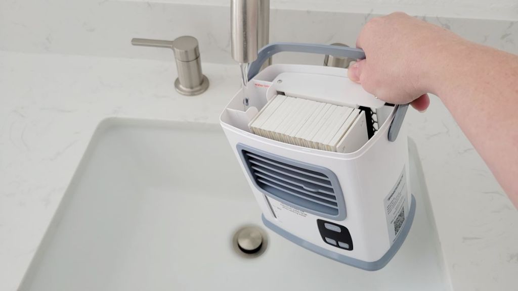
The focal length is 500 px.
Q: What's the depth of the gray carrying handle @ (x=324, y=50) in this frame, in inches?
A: 20 inches
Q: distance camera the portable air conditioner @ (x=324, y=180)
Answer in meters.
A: 0.48 meters
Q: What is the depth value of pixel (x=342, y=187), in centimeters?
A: 46 centimeters
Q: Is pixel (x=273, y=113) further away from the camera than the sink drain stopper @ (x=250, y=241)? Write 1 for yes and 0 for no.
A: 0
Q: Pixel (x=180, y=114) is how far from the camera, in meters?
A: 0.72 meters
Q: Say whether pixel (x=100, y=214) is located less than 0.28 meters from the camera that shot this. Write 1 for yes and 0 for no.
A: 0
